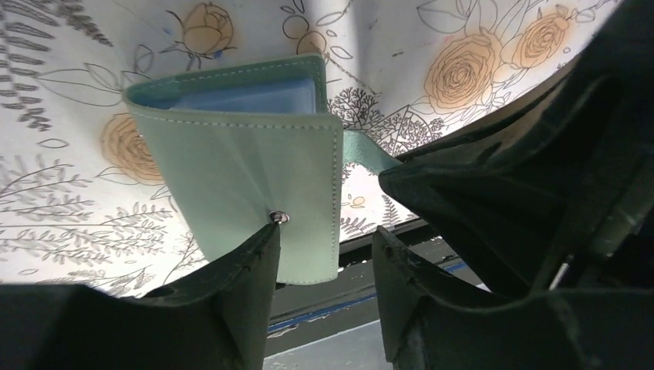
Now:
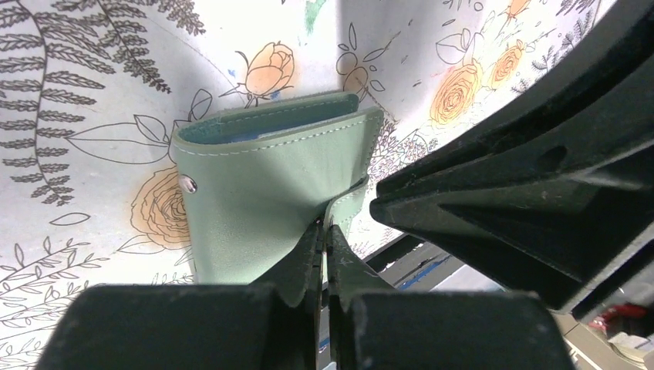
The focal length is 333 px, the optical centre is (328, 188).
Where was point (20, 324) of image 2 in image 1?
[35, 218]
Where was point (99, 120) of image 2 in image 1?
[57, 65]
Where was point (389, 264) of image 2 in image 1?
hidden
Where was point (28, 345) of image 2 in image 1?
[45, 235]
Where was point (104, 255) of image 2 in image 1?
[87, 178]
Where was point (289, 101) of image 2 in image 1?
[235, 63]
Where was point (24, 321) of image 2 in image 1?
[37, 216]
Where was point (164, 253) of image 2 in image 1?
[139, 187]
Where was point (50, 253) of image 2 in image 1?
[44, 168]
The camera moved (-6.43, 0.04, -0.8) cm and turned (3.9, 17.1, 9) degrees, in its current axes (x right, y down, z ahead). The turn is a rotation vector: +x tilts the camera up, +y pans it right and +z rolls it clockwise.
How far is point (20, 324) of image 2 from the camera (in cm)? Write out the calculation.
In image 1: (35, 218)
Lens distortion: small
Without the rotation = (35, 218) rotated by (-3.9, -17.1, -9) degrees = (-206, 336)
Shift in x = -206 - 20 = -226 px
Pixels from centre = -206 - 328 = -534 px
Depth = (focal length * move right - pixels from centre * move ahead) / shift = (333 * (-6.43) - (-534) * (-0.8)) / (-226) = (-2141.19 - 427.2) / (-226) = -2568.39 / (-226) = 11.4 cm
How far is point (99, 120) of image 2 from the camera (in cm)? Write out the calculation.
In image 1: (57, 65)
Lens distortion: small
Without the rotation = (57, 65) rotated by (-3.9, -17.1, -9) degrees = (-183, 116)
Shift in x = -183 - 99 = -282 px
Pixels from centre = -183 - 328 = -511 px
Depth = (focal length * move right - pixels from centre * move ahead) / shift = (333 * (-6.43) - (-511) * (-0.8)) / (-282) = (-2141.19 - 408.8) / (-282) = -2549.99 / (-282) = 9.0 cm
